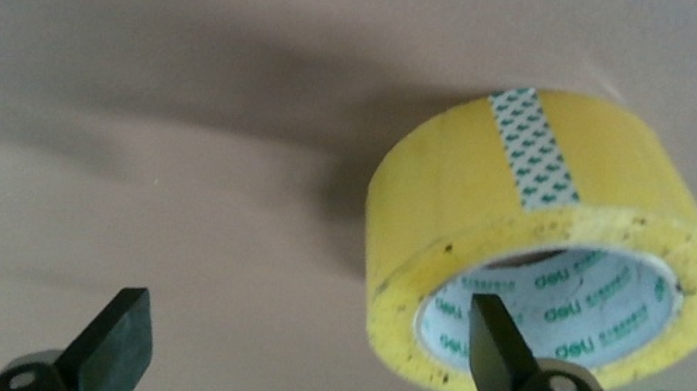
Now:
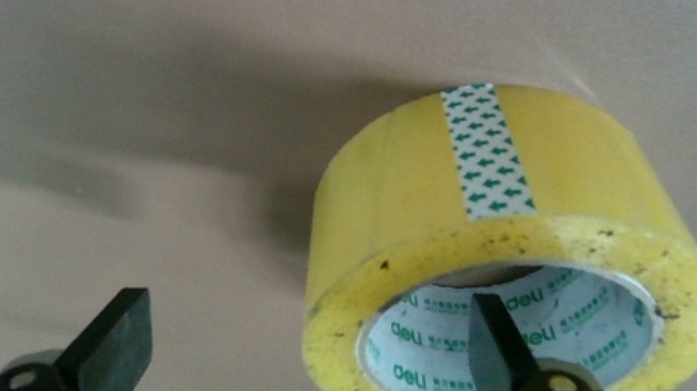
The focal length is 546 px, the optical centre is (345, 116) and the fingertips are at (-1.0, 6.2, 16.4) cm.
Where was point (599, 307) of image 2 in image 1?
[622, 285]
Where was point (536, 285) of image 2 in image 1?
[562, 265]
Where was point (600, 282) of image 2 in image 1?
[625, 262]
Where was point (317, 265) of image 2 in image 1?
[382, 246]
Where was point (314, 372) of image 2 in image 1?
[375, 340]
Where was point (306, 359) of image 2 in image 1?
[369, 329]
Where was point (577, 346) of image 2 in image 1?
[601, 319]
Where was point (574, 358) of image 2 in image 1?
[598, 331]
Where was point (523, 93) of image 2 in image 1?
[563, 97]
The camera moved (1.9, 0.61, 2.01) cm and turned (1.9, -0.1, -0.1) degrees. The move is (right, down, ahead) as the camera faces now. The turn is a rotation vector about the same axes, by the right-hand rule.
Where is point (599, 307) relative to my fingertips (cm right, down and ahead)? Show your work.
Same point in image 1: (622, 285)
Lens distortion: small
With the camera's turn undone = (622, 285) rotated by (-1.9, 0.1, 0.1) degrees = (626, 306)
Parallax in x = 626 − 599 = 27 px
Pixels from centre = 626 − 345 = 281 px
Depth = (focal length × move right − pixels from centre × move ahead) ÷ parallax = (546 × 1.9 − 281 × 2.01) ÷ 27 = (1037.4 − 564.81) ÷ 27 = 472.59 ÷ 27 = 17.5 cm
Right of the camera = (x − centre x) × depth ÷ focal length = (599 − 345) × 17.5 ÷ 546 = 8.1 cm
Down from the camera = (y − centre y) × depth ÷ focal length = (307 − 116) × 17.5 ÷ 546 = 6.1 cm
From the fingertips = (right, down, depth) − fingertips = (8.1, 6.1, 17.5) − (-1.0, 6.2, 16.4) = (9.1, -0.1, 1.1) cm
Between the fingers? no
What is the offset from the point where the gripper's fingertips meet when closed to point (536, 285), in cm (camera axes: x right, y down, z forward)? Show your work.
Same point in image 1: (562, 265)
Lens distortion: small
With the camera's turn undone = (562, 265) rotated by (-1.9, 0.1, 0.1) degrees = (565, 285)
Parallax in x = 565 − 536 = 29 px
Pixels from centre = 565 − 345 = 220 px
Depth = (focal length × move right − pixels from centre × move ahead) ÷ parallax = (546 × 1.9 − 220 × 2.01) ÷ 29 = (1037.4 − 442.2) ÷ 29 = 595.2 ÷ 29 = 20.5 cm
Right of the camera = (x − centre x) × depth ÷ focal length = (536 − 345) × 20.5 ÷ 546 = 7.2 cm
Down from the camera = (y − centre y) × depth ÷ focal length = (285 − 116) × 20.5 ÷ 546 = 6.3 cm
From the fingertips = (right, down, depth) − fingertips = (7.2, 6.3, 20.5) − (-1.0, 6.2, 16.4) = (8.2, 0.1, 4.1) cm
Between the fingers? no
